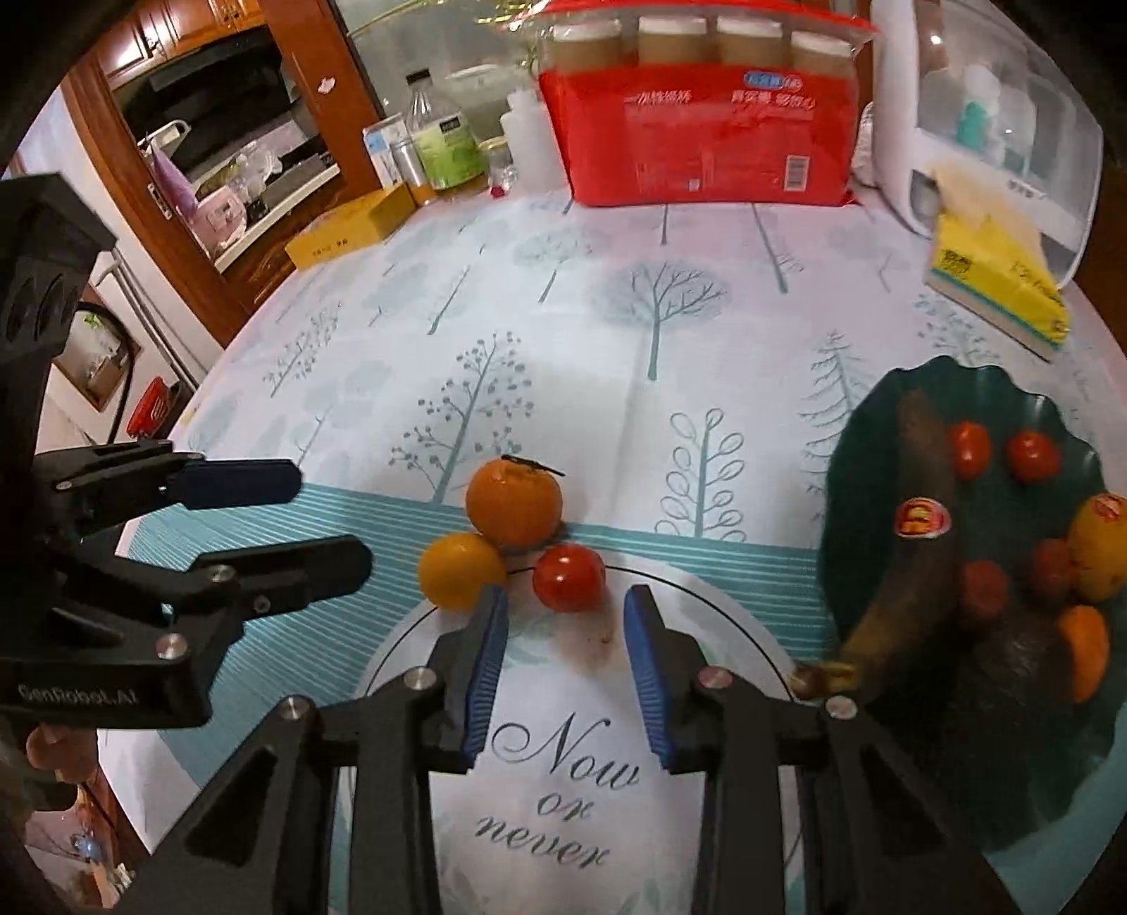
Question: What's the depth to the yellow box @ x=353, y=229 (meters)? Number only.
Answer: 0.424

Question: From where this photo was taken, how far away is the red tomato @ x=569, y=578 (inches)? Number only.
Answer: 6.0

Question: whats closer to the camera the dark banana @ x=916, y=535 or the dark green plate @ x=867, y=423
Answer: dark banana

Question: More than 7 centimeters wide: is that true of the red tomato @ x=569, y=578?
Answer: no

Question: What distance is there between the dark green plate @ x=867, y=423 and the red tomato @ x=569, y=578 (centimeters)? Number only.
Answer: 14.2

